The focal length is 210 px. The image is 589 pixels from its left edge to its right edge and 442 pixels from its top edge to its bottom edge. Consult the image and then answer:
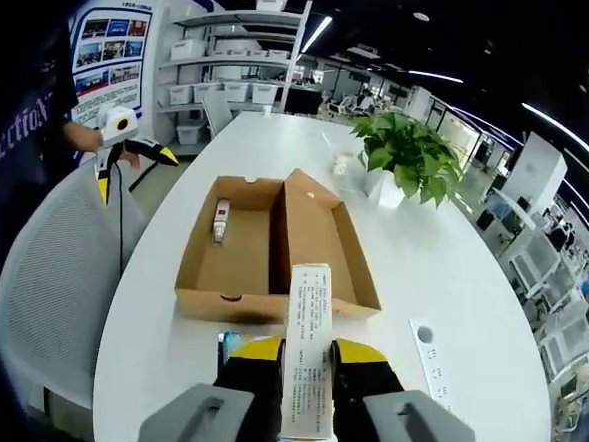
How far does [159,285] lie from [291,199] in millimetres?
304

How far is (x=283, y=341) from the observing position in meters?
0.103

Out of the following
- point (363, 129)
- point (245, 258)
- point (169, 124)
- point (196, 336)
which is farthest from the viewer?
point (169, 124)

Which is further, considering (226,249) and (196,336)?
(226,249)

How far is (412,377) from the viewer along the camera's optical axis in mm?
242

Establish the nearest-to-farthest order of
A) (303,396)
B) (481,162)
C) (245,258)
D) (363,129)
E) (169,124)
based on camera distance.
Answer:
(303,396) → (245,258) → (363,129) → (169,124) → (481,162)

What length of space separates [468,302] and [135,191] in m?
2.521

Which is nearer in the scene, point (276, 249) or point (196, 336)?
point (196, 336)

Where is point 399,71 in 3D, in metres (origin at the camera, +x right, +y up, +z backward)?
(3.036, 4.692, -4.654)

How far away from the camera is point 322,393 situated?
0.080 m

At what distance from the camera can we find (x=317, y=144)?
1013 mm

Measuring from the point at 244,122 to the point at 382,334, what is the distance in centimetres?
126.8

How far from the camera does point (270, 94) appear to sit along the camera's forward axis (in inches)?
78.30

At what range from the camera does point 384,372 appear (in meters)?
0.064

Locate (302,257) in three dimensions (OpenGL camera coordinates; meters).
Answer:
(0.012, -0.056, -0.319)

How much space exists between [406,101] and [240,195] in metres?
6.865

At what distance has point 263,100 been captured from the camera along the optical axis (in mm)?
2034

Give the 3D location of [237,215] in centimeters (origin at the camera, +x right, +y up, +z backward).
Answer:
(-13.4, 1.4, -48.3)

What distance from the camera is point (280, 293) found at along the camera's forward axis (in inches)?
12.08

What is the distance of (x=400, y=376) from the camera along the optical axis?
24.5 centimetres

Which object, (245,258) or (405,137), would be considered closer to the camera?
(245,258)

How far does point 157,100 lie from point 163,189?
1.055 meters

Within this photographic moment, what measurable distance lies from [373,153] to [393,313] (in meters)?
0.378
